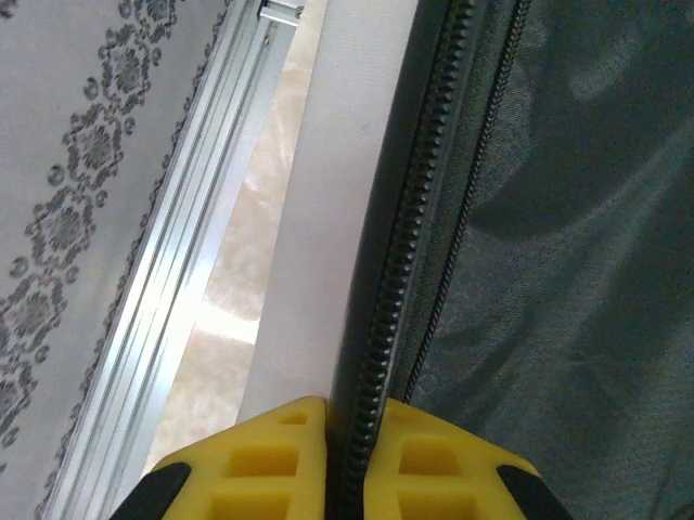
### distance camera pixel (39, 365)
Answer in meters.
0.295 meters from the camera.

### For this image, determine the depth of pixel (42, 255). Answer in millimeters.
Its depth is about 265 millimeters.

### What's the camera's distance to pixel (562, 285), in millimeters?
I'd estimate 235 millimeters.

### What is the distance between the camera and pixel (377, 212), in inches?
2.5 inches from the camera.

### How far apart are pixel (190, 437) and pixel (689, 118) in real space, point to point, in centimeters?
Close to 41.0 centimeters.

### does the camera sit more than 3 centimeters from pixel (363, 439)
yes

